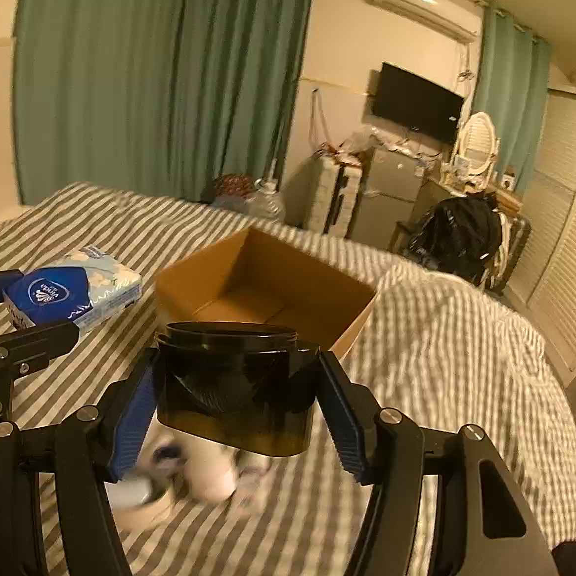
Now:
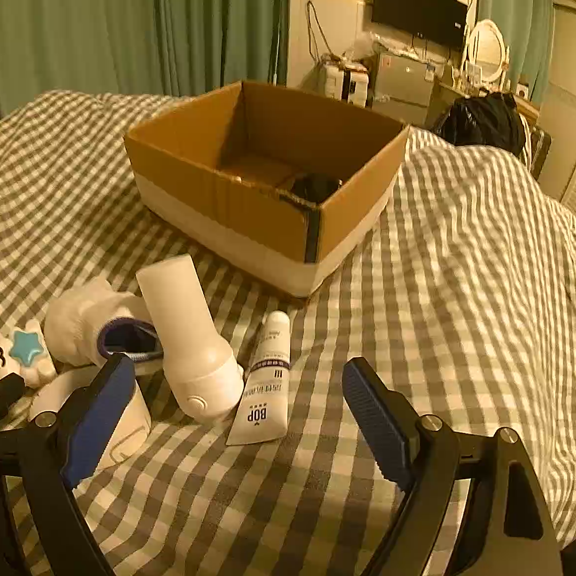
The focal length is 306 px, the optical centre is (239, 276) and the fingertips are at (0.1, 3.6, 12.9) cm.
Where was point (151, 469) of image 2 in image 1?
[179, 531]
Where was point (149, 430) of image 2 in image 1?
[173, 505]
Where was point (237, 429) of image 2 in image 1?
[233, 510]
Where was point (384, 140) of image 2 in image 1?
[357, 310]
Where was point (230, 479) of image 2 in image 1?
[231, 538]
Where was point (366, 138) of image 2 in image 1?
[345, 295]
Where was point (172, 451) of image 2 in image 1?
[192, 522]
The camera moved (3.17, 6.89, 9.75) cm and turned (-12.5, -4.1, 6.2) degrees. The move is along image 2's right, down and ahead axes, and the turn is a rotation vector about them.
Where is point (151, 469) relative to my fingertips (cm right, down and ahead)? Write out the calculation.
Same point in image 1: (179, 531)
Lens distortion: large, but it has little effect on this depth
Without the rotation = (179, 531) rotated by (12.5, 4.1, -6.2) degrees = (229, 436)
Shift in x = 229 − 151 = 78 px
Pixels from centre = 229 − 239 = -10 px
Depth = (focal length × move right − pixels from centre × move ahead) / shift = (306 × 3.17 − (-10) × 9.75) / 78 = (970.02 − (-97.5)) / 78 = 1067.52 / 78 = 13.7 cm
Right of the camera ≈ -4.8 cm
Down from the camera ≈ 10.5 cm
Offset = (right, down, depth) − fingertips = (-4.8, 10.5, 13.7) − (0.1, 3.6, 12.9) = (-4.9, 6.9, 0.8) cm
Between the fingers? no
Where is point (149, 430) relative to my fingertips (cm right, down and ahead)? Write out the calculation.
Same point in image 1: (173, 505)
Lens distortion: large, but it has little effect on this depth
Without the rotation = (173, 505) rotated by (12.5, 4.1, -6.2) degrees = (221, 416)
Shift in x = 221 − 149 = 72 px
Pixels from centre = 221 − 239 = -18 px
Depth = (focal length × move right − pixels from centre × move ahead) / shift = (306 × 3.17 − (-18) × 9.75) / 72 = (970.02 − (-175.5)) / 72 = 1145.52 / 72 = 15.9 cm
Right of the camera ≈ -5.4 cm
Down from the camera ≈ 9.1 cm
Offset = (right, down, depth) − fingertips = (-5.4, 9.1, 15.9) − (0.1, 3.6, 12.9) = (-5.5, 5.5, 3.0) cm
Between the fingers? no
